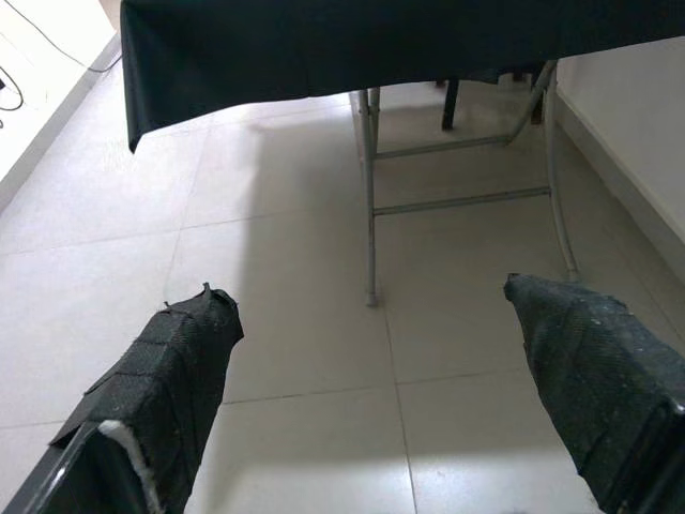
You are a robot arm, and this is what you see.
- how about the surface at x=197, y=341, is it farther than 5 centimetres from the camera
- yes
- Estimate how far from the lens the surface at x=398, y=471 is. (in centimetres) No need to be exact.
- Roughly 77 centimetres.
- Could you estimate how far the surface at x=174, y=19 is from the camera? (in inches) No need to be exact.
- It's about 16 inches away.
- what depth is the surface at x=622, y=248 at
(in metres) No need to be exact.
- 0.99 metres, roughly.
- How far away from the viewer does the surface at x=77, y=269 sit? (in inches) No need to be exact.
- Looks like 48 inches.
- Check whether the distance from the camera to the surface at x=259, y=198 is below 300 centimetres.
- yes
